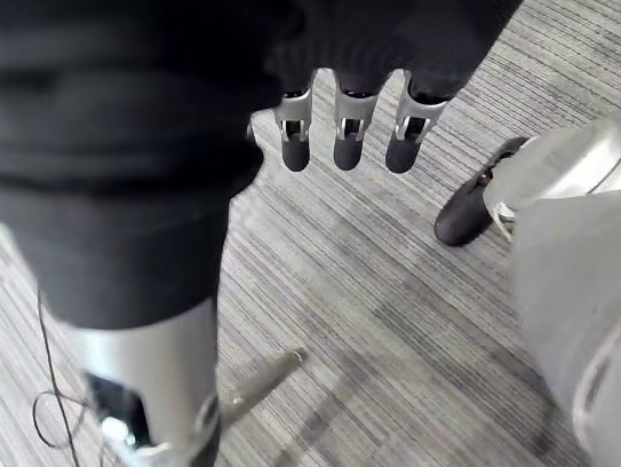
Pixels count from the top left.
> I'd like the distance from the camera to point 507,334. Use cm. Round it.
Roughly 54 centimeters.
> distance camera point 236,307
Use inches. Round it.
Roughly 27 inches.
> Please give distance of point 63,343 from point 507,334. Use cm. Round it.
Roughly 95 centimeters.
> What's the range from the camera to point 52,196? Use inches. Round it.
Roughly 3 inches.
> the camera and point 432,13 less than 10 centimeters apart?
Yes.
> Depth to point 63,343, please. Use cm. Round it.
Roughly 82 centimeters.
